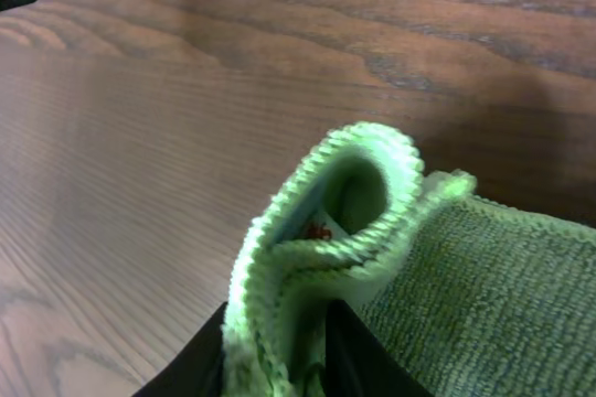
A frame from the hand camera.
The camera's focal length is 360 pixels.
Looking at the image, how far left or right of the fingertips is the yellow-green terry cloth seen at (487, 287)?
For the yellow-green terry cloth: 2.4 in to the right.
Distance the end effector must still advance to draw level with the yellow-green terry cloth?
Looks like 0.5 in.
